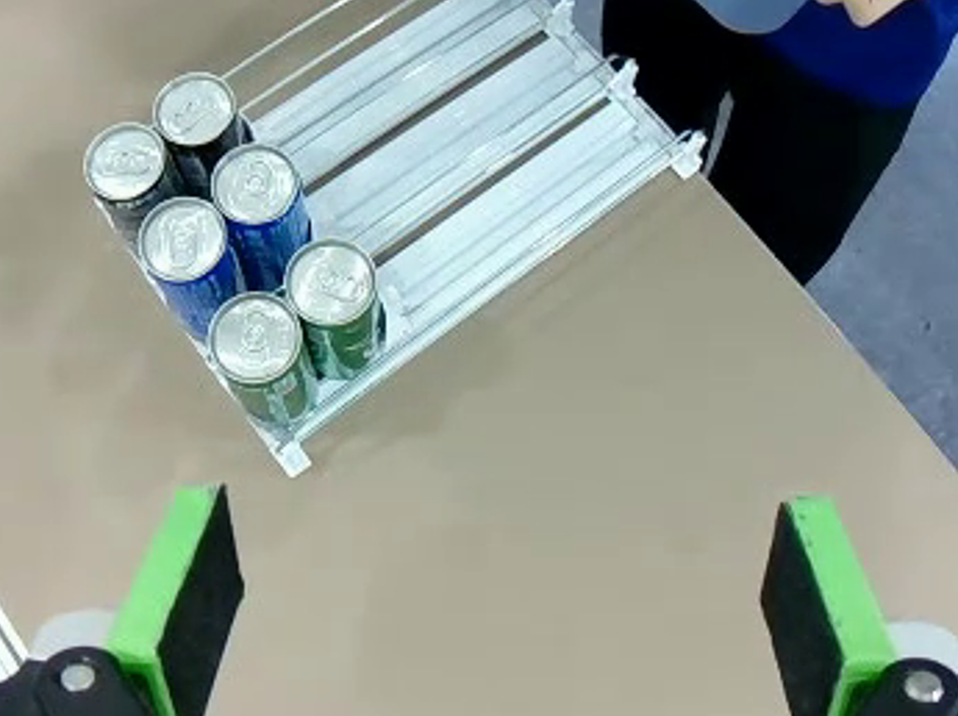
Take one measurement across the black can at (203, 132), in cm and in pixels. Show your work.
Actual size ≈ 4.8 cm
Edges: (170, 149), (239, 114)
Size in pixels = sqrt((239 - 170)^2 + (149 - 114)^2) = 77 px
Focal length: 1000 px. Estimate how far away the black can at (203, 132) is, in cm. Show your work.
Distance = focal length * actual size / size in pixels = 1000 * 4.8 / 77 = 62.3 cm
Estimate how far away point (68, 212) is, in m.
0.70
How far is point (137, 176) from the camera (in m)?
0.58
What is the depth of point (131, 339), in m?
0.67
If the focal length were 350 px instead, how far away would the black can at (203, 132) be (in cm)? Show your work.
Distance = focal length * actual size / size in pixels = 350 * 4.8 / 77 = 21.8 cm
